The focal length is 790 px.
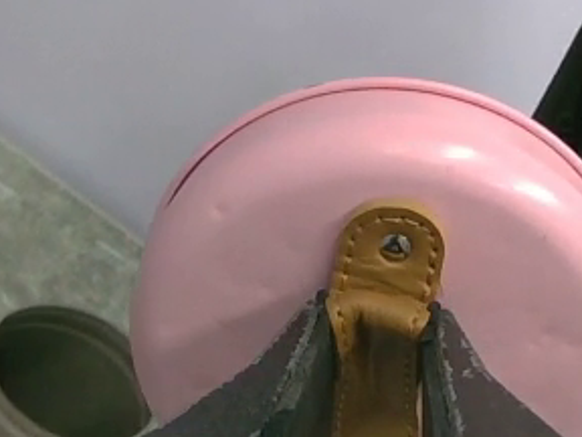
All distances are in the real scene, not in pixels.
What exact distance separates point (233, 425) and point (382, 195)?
63 mm

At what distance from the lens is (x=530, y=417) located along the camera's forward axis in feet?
0.290

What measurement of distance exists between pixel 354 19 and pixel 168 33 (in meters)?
0.191

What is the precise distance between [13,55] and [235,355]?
79.9cm

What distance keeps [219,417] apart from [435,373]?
0.031 metres

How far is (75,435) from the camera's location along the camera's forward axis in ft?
1.784

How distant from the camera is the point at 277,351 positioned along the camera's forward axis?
0.116 m

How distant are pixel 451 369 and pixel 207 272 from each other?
62 millimetres

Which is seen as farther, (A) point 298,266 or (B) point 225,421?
(A) point 298,266

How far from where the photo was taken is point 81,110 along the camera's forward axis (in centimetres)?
88.5

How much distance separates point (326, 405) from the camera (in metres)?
0.120

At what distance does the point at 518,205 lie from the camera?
138mm

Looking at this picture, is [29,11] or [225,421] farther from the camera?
[29,11]

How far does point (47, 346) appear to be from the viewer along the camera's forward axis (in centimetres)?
52.6

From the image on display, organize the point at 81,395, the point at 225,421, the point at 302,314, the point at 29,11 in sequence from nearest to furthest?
the point at 225,421, the point at 302,314, the point at 81,395, the point at 29,11

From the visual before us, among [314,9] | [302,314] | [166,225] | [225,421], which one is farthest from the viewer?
[314,9]

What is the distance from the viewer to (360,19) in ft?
2.532

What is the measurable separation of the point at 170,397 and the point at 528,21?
0.660 m

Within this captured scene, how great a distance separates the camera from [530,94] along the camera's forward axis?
0.762 m

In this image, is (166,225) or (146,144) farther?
(146,144)

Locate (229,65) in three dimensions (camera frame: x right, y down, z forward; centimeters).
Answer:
(-5.9, -15.5, 82.3)

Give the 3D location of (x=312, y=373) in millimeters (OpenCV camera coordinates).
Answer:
(3, 21, 107)

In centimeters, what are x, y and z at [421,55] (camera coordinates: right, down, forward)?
(12.9, -16.0, 77.0)
